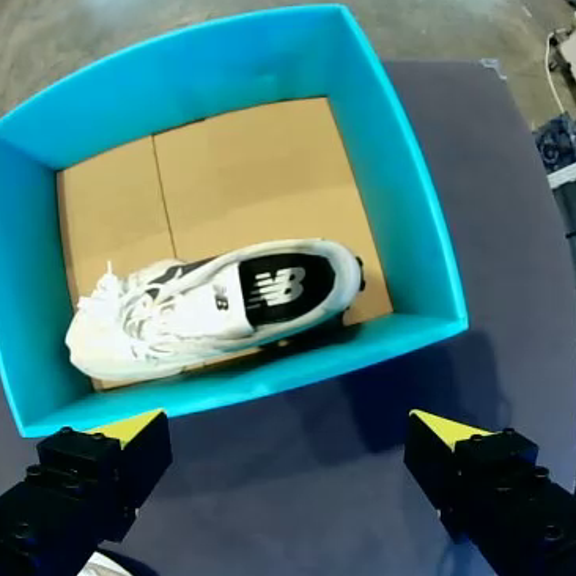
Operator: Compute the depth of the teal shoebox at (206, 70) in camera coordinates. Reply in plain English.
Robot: The camera is 0.259 m from the teal shoebox at (206, 70).
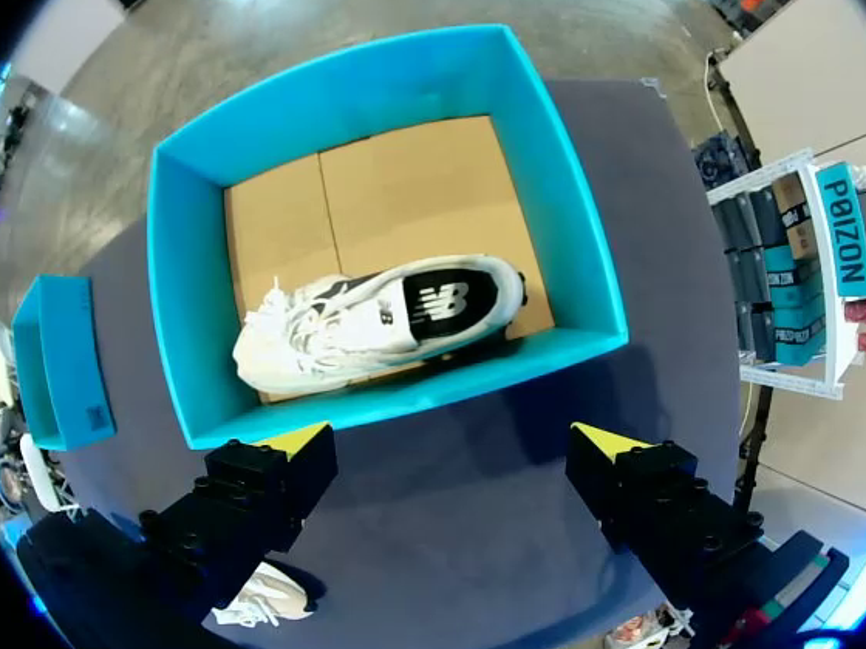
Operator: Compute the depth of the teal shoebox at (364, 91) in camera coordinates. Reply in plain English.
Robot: The camera is 0.261 m from the teal shoebox at (364, 91).
